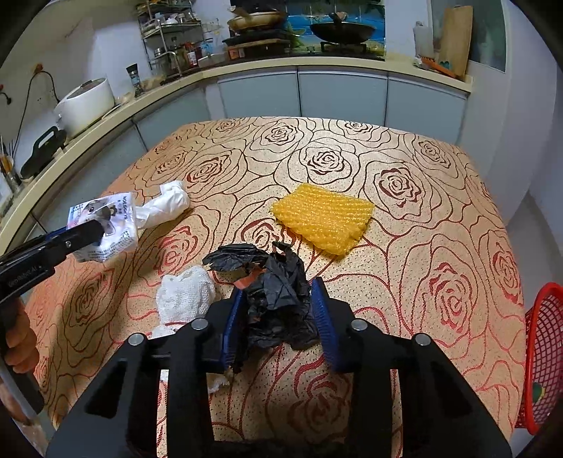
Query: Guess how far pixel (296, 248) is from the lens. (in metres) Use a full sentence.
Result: From the lens, pixel (296, 248) is about 0.185 metres away.
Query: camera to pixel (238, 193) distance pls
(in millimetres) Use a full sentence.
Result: Pixel (238, 193) has a depth from the camera of 245 millimetres.
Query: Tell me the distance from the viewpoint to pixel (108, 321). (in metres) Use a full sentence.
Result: Looking through the camera, pixel (108, 321) is about 0.149 metres away.
